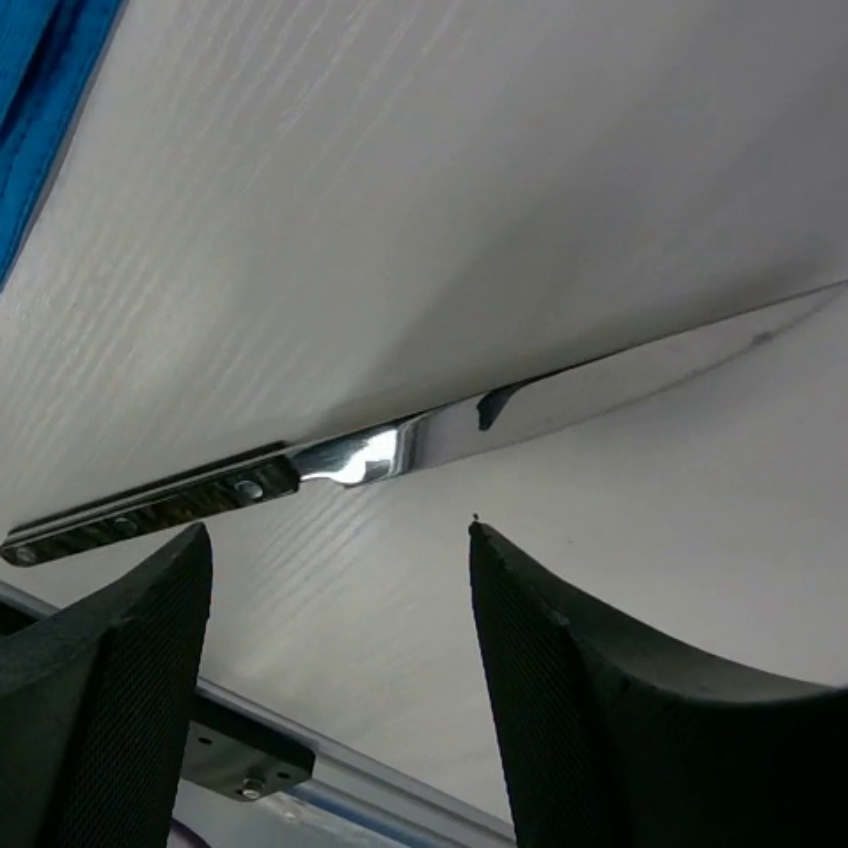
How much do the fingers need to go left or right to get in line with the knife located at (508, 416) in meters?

0.039 m to the right.

